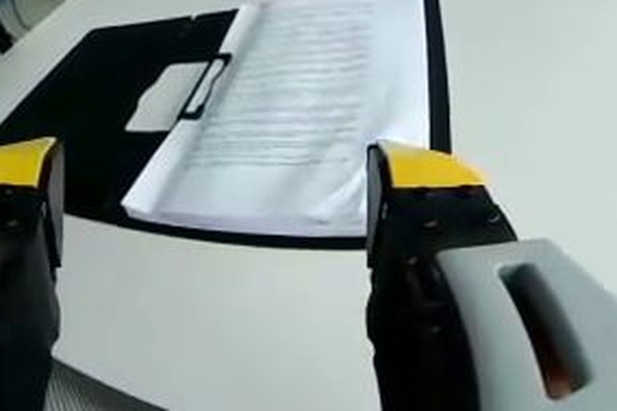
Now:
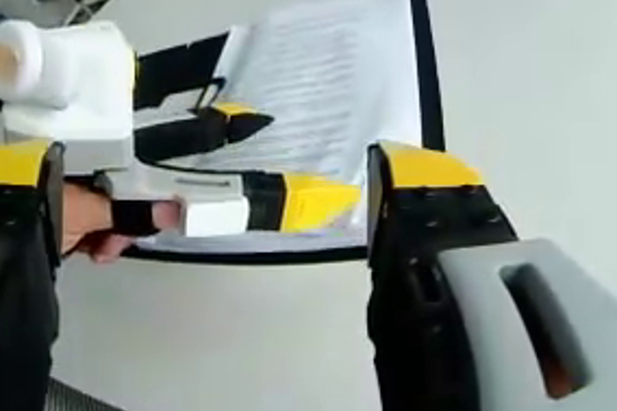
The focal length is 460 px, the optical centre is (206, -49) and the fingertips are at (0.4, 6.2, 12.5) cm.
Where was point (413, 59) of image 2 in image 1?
[424, 58]
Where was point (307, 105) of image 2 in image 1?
[317, 91]
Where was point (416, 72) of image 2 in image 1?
[425, 71]
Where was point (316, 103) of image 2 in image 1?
[326, 90]
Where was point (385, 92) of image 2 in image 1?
[396, 86]
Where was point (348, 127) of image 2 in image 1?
[358, 117]
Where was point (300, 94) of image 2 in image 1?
[311, 80]
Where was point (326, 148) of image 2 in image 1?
[336, 136]
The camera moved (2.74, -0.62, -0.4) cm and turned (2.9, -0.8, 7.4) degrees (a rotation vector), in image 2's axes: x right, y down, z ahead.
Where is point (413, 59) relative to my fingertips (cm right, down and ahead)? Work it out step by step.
In image 1: (424, 58)
Lens distortion: too large to triangulate
Estimated depth ~ 33.6 cm
Right of the camera ~ 16.7 cm
Down from the camera ~ 8.7 cm
From the fingertips = (right, down, depth) - fingertips = (16.7, 8.7, 33.6) - (0.4, 6.2, 12.5) = (16.3, 2.5, 21.1) cm
Between the fingers? no
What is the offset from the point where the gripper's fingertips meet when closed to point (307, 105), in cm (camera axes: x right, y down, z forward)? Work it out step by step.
In image 1: (317, 91)
Lens distortion: small
Without the rotation = (317, 91) rotated by (-2.9, 0.8, -7.4) degrees = (345, 101)
Disparity in x = 345 - 307 = 38 px
Pixels from centre = 345 - 206 = 139 px
Depth = (focal length * move right - pixels from centre * move ahead) / disparity = (460 * 2.74 - 139 * (-0.4)) / 38 = (1260.4 - (-55.6)) / 38 = 1316 / 38 = 34.6 cm
Right of the camera ~ 8.1 cm
Down from the camera ~ 12.3 cm
From the fingertips = (right, down, depth) - fingertips = (8.1, 12.3, 34.6) - (0.4, 6.2, 12.5) = (7.7, 6.1, 22.1) cm
Between the fingers? no
